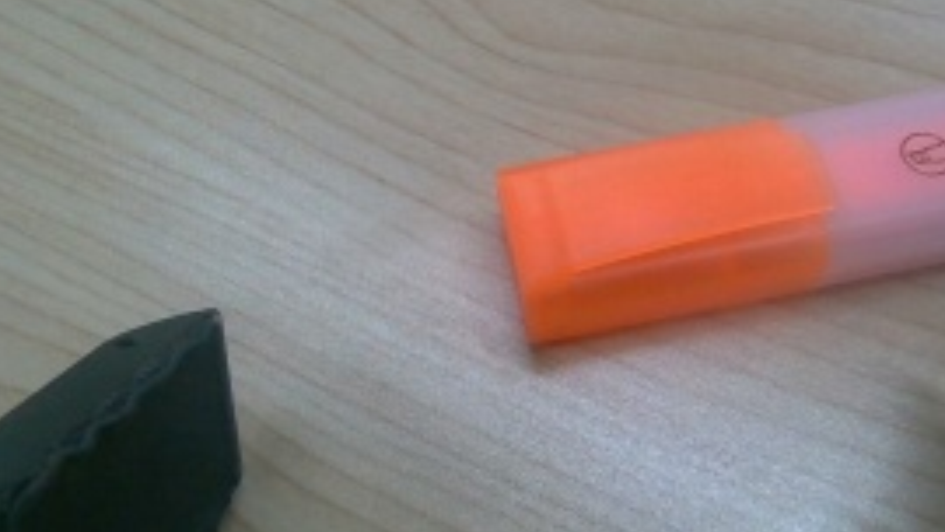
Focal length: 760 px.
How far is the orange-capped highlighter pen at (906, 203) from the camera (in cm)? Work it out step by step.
Physical span ≈ 2.3 cm
Edge pixels: (886, 100), (919, 265)
Span in pixels = √((919 − 886)² + (265 − 100)²) = 168 px
Depth = focal length × physical span / span in pixels = 760 × 2.3 / 168 = 10.4 cm
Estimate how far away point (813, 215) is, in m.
0.097
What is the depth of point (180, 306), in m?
0.107
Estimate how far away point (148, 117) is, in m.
0.122
